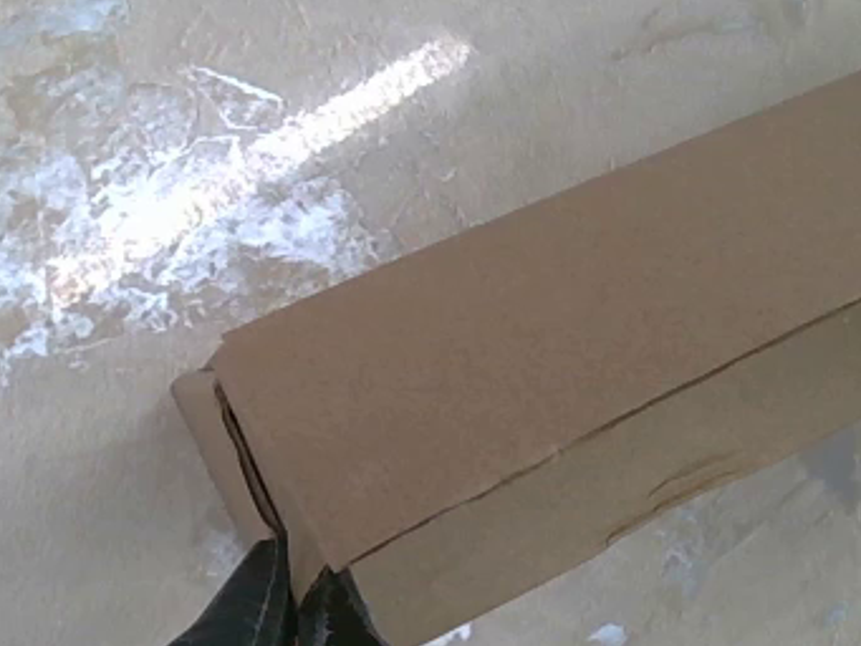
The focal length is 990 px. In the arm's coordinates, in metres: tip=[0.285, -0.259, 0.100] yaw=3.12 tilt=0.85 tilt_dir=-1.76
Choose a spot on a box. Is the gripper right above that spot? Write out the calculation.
Box: at (465, 417)
Going straight down, the gripper lands at: (242, 508)
Offset right in the image: about 0.020 m
Offset up in the image: about 0.023 m
Image right, in the arm's axes = (cos(yaw), sin(yaw)) = (cos(3.12), sin(3.12)) = (-1.000, 0.022)
Image up, in the arm's axes = (-sin(yaw), cos(yaw)) = (-0.022, -1.000)
Move = offset right * image right + offset up * image up = 0.020 * (-1.000, 0.022) + 0.023 * (-0.022, -1.000) = (-0.021, -0.023) m
New position = tip + move = (0.285, -0.259) + (-0.021, -0.023) = (0.264, -0.282) m
Distance to move = sqrt((-0.021)^2 + (-0.023)^2) = 0.031 m
Lined up (within 0.02 m)? 0.031 >= 0.02, so no
